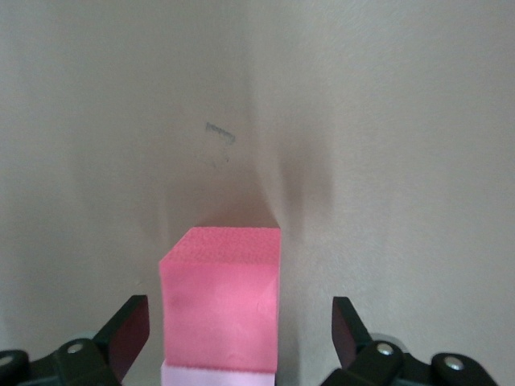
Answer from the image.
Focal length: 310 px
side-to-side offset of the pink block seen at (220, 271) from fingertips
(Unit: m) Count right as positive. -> -0.008
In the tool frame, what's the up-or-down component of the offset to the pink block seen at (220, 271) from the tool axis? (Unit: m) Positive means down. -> -0.028
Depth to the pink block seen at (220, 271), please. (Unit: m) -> 0.147
